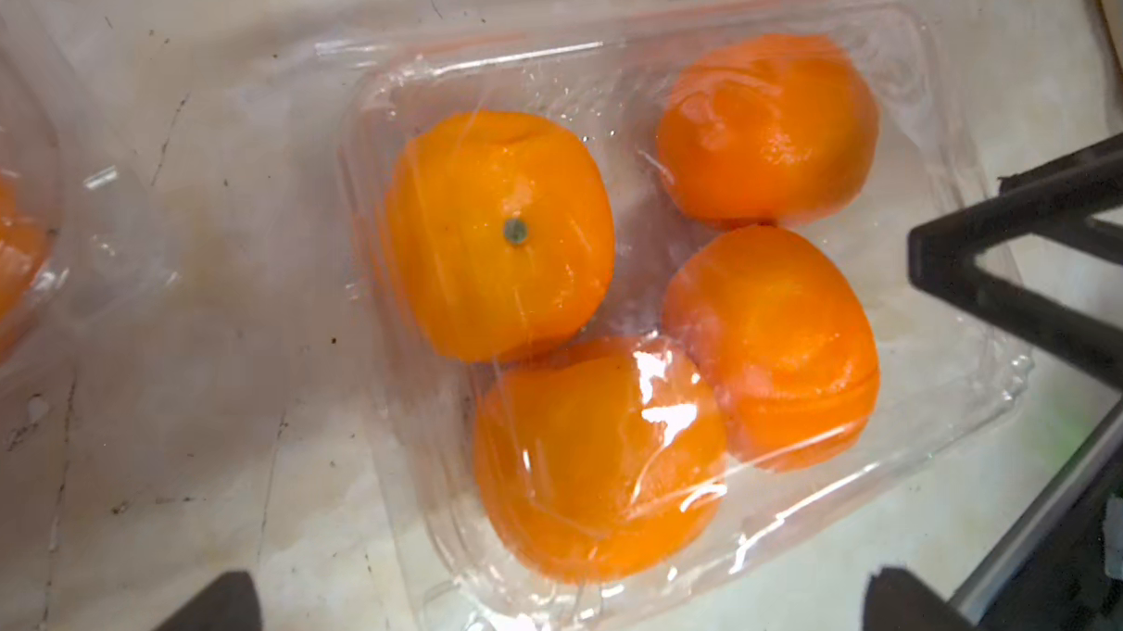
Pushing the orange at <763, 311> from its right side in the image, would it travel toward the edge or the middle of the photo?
the middle
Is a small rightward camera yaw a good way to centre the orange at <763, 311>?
yes
